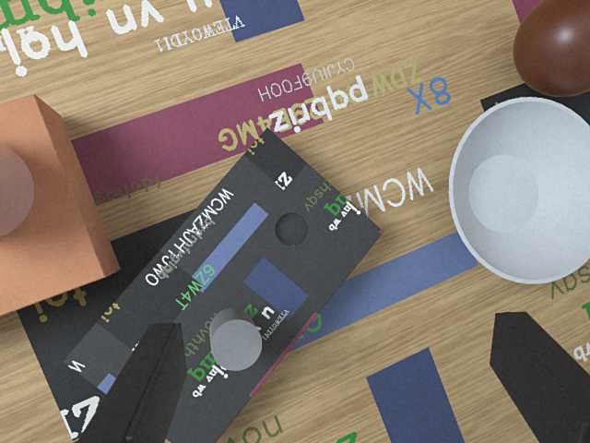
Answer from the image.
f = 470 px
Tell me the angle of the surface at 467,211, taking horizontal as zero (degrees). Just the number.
41

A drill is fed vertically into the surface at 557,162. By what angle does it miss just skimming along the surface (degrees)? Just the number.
47

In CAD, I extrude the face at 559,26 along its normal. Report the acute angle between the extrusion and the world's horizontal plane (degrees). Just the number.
40

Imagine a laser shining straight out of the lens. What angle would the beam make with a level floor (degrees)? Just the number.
79

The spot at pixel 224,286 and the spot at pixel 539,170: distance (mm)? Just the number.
201

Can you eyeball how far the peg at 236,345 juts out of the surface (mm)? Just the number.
30

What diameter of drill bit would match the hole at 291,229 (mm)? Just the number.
16

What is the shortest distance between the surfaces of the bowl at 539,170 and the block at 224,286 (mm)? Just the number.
38

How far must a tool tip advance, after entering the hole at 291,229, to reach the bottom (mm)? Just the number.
4

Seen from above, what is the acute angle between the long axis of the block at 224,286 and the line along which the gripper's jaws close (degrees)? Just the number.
48

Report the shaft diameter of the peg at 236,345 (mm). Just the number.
21

